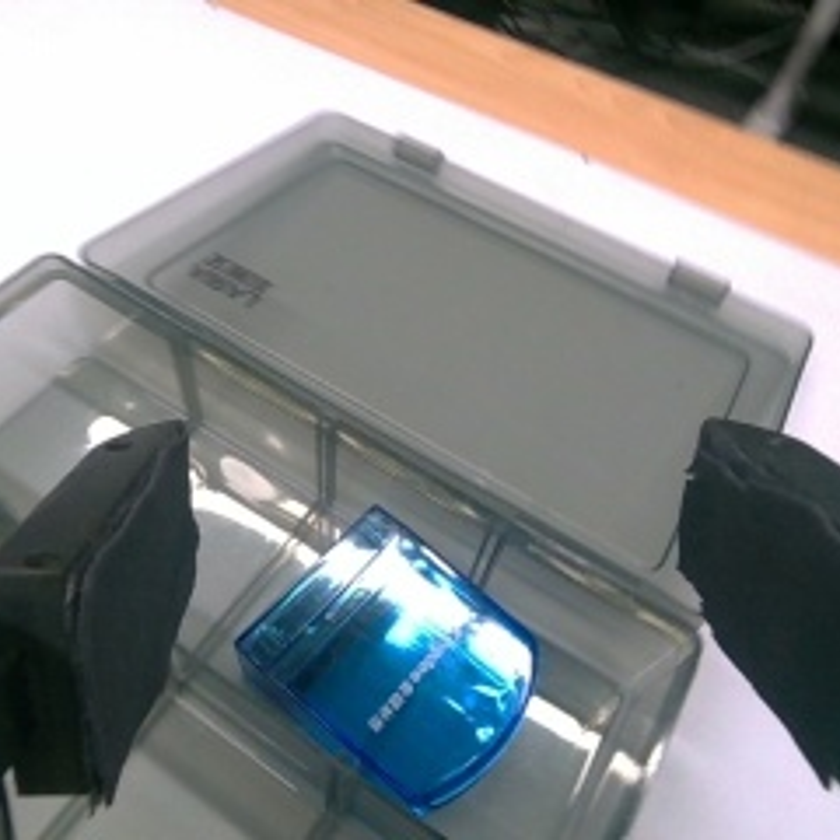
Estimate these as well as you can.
Does a 2.8cm opening suffice to grasp the small blue translucent case across its width? Answer yes or no.

no

distance from camera to the small blue translucent case? Measure in centimetres.

17.1cm

